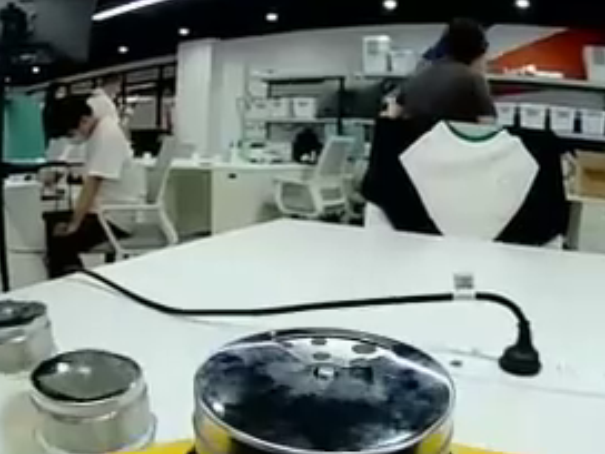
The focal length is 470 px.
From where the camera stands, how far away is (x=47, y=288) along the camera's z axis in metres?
0.51

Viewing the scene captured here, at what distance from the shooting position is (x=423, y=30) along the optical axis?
4.97 m

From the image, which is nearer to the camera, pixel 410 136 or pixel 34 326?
pixel 34 326

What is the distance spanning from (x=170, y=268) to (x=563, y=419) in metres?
0.52

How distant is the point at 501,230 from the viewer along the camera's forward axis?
955 millimetres

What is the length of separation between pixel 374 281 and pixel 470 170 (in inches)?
21.01

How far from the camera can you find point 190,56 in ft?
17.63

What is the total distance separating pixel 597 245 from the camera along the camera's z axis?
2.20 meters

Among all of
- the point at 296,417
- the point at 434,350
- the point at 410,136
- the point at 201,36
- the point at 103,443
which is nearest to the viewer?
the point at 296,417

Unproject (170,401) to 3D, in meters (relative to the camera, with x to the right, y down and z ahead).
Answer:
(-0.090, 0.117, 0.292)

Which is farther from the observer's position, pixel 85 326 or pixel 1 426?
pixel 85 326

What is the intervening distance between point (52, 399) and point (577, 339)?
1.460 feet

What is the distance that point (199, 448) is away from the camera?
0.09 m

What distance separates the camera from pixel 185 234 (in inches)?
137.39

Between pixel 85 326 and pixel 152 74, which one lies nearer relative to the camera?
pixel 85 326

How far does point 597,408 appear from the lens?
0.27 meters

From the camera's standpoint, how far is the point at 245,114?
18.581 feet

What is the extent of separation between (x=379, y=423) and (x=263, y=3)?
5823 mm

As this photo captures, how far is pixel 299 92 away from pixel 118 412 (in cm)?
557.8

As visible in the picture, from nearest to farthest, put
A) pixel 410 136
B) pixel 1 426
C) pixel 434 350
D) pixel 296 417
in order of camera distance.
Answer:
pixel 296 417
pixel 1 426
pixel 434 350
pixel 410 136

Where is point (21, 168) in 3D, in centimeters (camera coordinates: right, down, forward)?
(-105.8, -22.5, 152.9)

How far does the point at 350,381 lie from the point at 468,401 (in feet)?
0.81

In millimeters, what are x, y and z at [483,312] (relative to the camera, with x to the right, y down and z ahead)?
(197, 93, 478)
